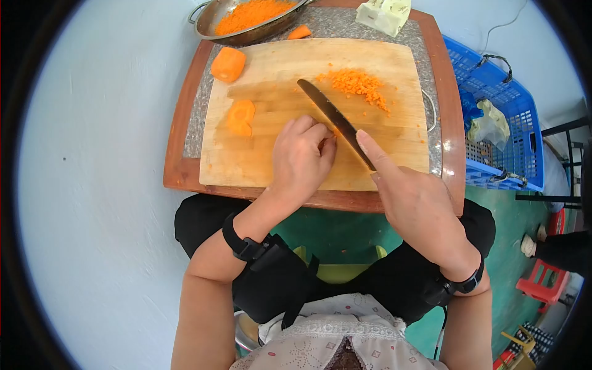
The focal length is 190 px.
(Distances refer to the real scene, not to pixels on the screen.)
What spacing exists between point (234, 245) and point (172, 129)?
29.2 cm

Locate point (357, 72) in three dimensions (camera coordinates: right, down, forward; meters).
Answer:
(0.079, -0.182, 0.255)

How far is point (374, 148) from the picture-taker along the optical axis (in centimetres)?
17.7

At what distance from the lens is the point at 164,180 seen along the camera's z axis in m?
0.317

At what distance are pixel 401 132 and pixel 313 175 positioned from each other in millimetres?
155

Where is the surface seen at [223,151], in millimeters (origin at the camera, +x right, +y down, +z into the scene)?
(-138, -57, 284)

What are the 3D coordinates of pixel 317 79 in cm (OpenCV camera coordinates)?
(1.4, -17.0, 26.7)

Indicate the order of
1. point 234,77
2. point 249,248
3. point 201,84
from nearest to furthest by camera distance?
point 249,248
point 234,77
point 201,84

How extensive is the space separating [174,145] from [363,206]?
1.245 feet

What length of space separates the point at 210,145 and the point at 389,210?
286 mm

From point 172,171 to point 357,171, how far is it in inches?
13.74

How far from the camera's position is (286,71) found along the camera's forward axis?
27.4 centimetres

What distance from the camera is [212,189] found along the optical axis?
305 mm

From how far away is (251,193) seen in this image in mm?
300

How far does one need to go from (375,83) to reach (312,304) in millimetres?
416

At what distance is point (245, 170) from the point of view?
27.9 cm

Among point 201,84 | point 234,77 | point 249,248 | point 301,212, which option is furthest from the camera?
point 301,212

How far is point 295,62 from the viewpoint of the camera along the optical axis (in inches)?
10.72

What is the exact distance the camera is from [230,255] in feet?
0.766

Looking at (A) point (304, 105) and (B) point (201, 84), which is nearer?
(A) point (304, 105)

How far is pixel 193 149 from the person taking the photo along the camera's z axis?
309 mm

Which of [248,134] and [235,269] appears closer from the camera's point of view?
[235,269]
